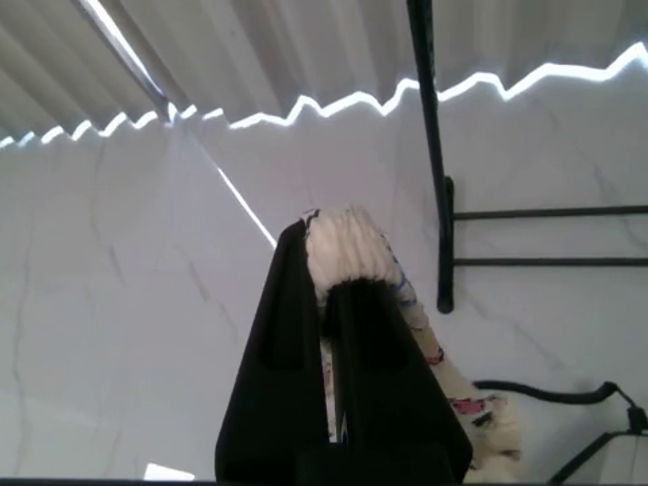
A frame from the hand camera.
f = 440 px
1. what depth is the spot at (128, 195) at
(Unit: feet)
5.2
2. Farther one, the spot at (613, 429) or the spot at (135, 312)?
spot at (135, 312)
3. Range to the spot at (606, 84) (feet)?
4.4
4. How far is the spot at (606, 84) to the spot at (367, 112) (feet)?
2.2
5. Please compute the straight-line distance between the spot at (506, 294) and the spot at (135, 312). (Unit: feet)
3.5
6. For this image, is the spot at (367, 112) less than 7 feet away from the camera?
Yes.
